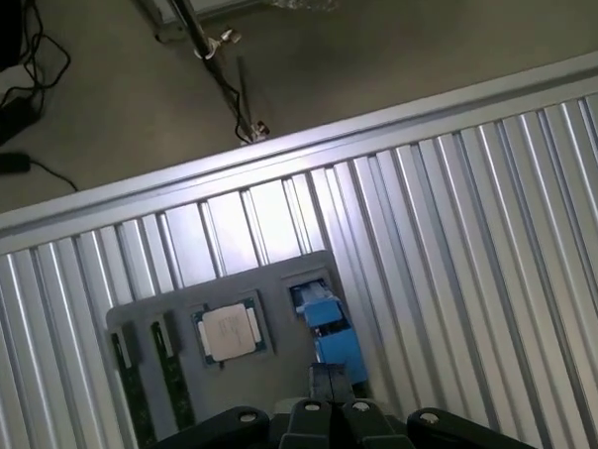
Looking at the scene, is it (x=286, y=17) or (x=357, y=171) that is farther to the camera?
(x=286, y=17)

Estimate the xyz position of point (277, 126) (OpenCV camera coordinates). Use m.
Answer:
(-0.064, -0.295, 1.175)

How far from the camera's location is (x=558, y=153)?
13.88 inches

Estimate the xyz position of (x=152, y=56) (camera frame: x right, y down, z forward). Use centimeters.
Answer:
(-45.4, -52.4, 120.1)

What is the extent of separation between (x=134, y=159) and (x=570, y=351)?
1160 millimetres

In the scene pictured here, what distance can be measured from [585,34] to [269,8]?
3.228 feet

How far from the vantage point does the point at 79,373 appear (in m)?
0.34

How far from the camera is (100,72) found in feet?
3.93

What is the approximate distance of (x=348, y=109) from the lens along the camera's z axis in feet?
3.87

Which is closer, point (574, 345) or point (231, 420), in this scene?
point (231, 420)

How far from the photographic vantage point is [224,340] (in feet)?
1.05

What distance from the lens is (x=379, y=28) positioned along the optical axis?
3.953 ft

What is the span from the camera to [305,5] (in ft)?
3.63

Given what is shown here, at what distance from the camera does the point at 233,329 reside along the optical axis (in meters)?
0.32

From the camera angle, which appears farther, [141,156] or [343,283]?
[141,156]

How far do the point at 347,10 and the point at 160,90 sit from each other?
2.068 ft

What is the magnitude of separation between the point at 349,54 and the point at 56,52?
91.4 centimetres
